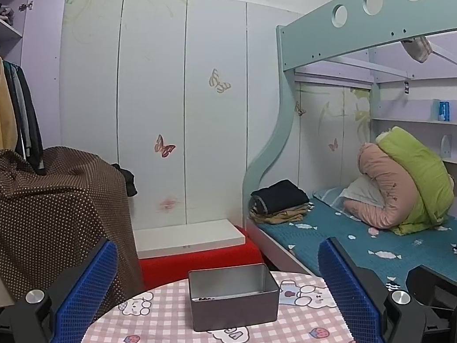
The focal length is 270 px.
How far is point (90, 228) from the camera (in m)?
0.787
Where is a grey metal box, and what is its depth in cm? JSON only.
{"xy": [230, 298], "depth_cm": 38.5}
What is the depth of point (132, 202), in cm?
160.5
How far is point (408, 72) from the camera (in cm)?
159.5
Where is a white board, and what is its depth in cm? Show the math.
Position in the image: (215, 49)
Edge pixels: (184, 110), (246, 110)
Size in pixels = 246 - 184 = 62 px
Actual size ≈ 39.5 cm
Depth = focal length × actual size / size in pixels = 270 × 39.5 / 62 = 172.0 cm
